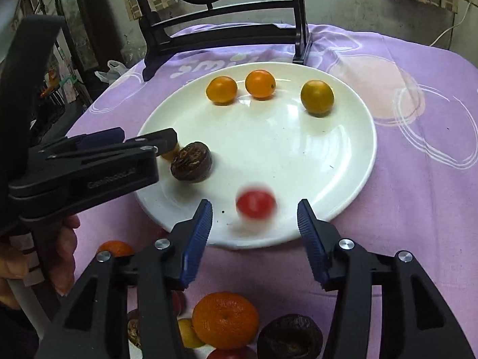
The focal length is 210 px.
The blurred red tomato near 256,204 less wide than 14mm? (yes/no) No
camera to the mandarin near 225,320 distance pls Maybe 96mm.
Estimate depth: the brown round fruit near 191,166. Roughly 186mm from the viewpoint.
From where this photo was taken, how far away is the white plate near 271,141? 221mm, roughly.
